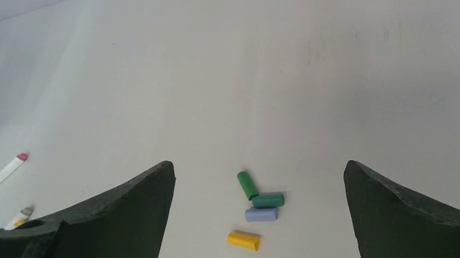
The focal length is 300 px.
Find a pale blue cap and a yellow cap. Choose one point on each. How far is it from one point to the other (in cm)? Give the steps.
Pale blue cap: at (262, 214), depth ~ 28.5 cm
Yellow cap: at (244, 240), depth ~ 28.0 cm
Offset in the image plane ~ 2.9 cm
Depth offset = 28.5 - 28.0 = 0.5 cm
Total distance = sqrt(offset in the image plane**2 + depth offset**2) = sqrt(2.9**2 + 0.5**2) = 2.9 cm
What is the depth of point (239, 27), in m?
0.42
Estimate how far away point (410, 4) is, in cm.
33.7
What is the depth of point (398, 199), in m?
0.10
